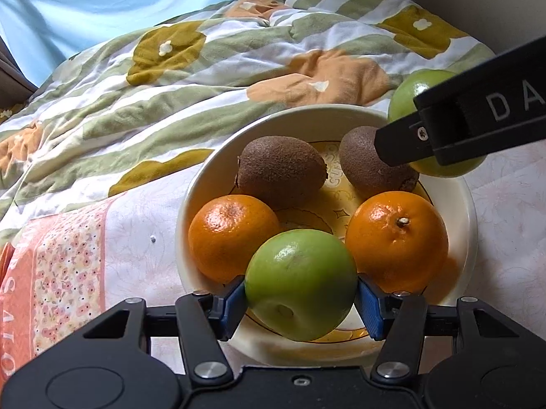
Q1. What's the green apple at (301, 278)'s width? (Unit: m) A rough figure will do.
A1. Roughly 0.05 m

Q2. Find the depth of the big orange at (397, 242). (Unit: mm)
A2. Roughly 156 mm

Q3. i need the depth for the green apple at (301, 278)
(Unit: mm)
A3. Roughly 127 mm

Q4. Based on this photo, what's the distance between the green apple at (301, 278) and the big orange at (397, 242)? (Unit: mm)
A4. Roughly 59 mm

